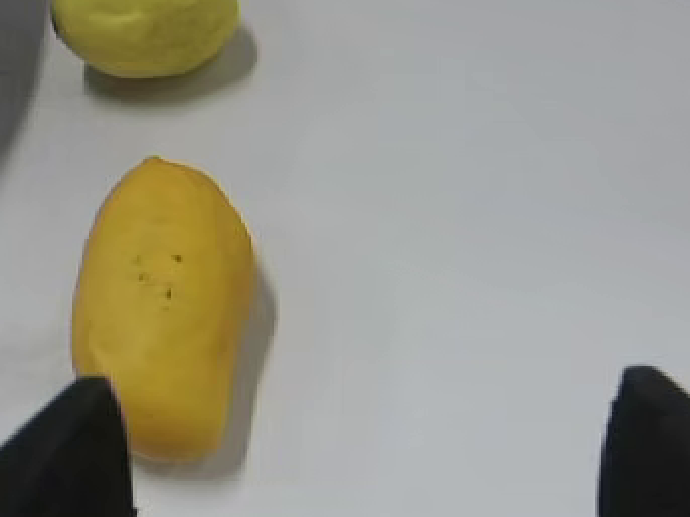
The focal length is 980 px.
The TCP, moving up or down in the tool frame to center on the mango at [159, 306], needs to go 7.7 cm down.
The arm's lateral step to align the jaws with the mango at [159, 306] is 6.6 cm left.
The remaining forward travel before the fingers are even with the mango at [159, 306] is 18.8 cm.
